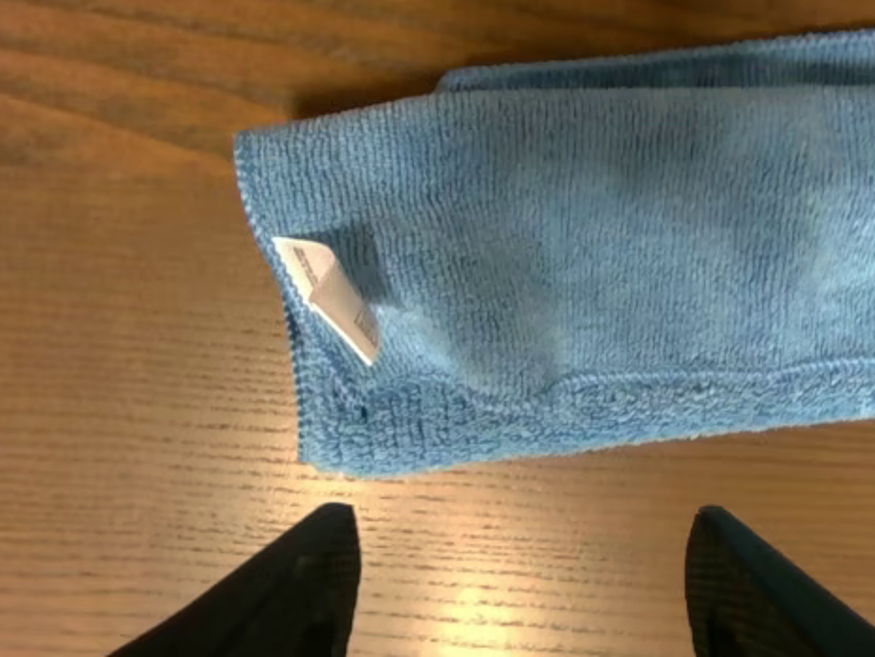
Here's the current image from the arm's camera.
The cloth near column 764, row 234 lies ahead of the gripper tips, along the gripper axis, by 87 mm.
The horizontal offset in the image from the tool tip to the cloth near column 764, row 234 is 67 mm right.
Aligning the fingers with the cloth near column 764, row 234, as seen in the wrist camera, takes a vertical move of 20 mm up.
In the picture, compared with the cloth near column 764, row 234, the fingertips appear lower.
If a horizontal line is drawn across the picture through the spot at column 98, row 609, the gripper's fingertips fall above it.
